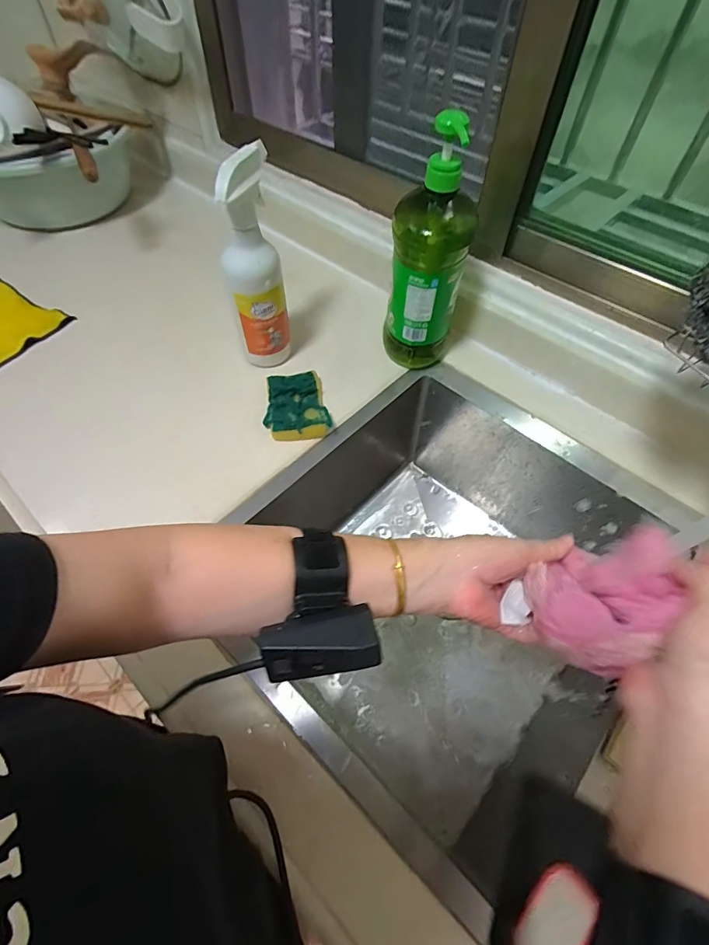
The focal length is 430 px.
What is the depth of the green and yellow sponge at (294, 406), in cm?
54.6
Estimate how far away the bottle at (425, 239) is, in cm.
51.5
